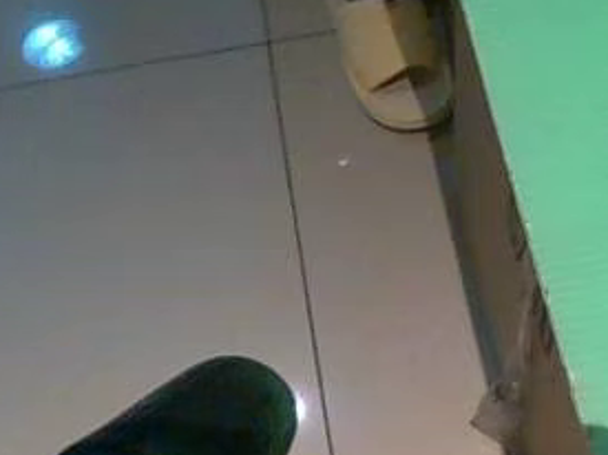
The estimated depth of the spot at pixel (434, 325) from the camera is 82.4cm.
The spot at pixel (281, 100) appears at a camera distance of 97.4cm.
Of the spot at pixel (162, 244) and the spot at pixel (556, 20), the more remote from the camera is the spot at pixel (162, 244).
Going straight from the spot at pixel (332, 60) to the spot at pixel (434, 325) covers 32.4cm.
The spot at pixel (332, 60) sits 99.0cm from the camera.
